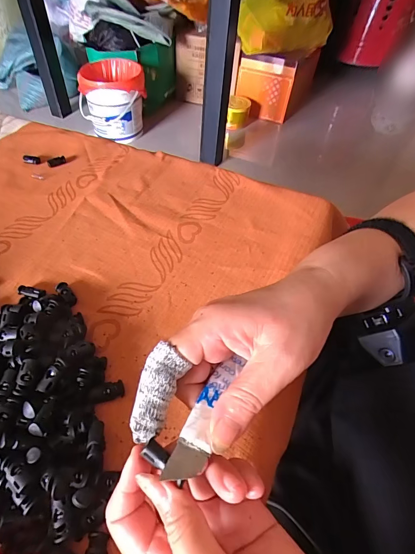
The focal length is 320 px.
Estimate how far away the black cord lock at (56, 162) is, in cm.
48.4
